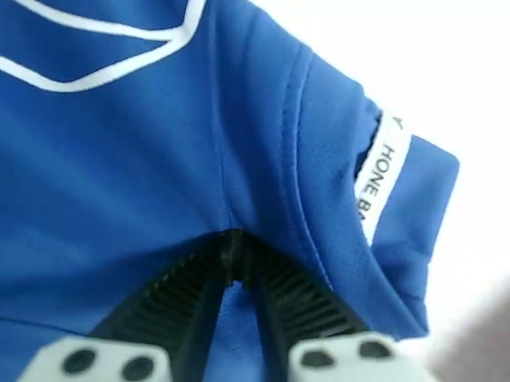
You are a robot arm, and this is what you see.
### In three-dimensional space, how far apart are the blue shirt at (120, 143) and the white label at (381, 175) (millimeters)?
83 millimeters

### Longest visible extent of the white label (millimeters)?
33 millimeters

